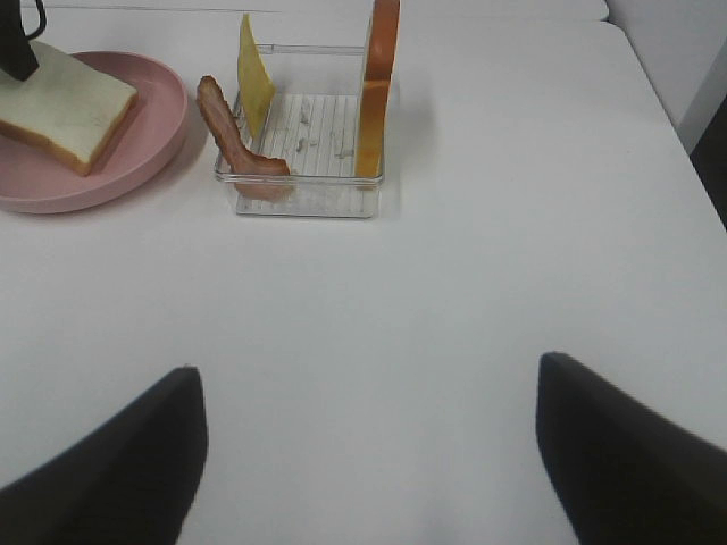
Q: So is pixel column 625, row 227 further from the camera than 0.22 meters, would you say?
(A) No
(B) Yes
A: B
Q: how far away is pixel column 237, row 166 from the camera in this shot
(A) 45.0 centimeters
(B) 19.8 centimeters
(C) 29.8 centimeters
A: A
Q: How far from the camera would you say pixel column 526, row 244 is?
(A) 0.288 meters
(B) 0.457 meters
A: B
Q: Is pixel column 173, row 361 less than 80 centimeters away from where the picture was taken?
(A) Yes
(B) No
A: A
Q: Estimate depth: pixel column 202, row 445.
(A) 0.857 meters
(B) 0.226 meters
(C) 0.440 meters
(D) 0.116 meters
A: D
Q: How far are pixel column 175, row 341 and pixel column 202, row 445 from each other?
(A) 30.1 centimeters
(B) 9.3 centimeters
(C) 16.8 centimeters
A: A
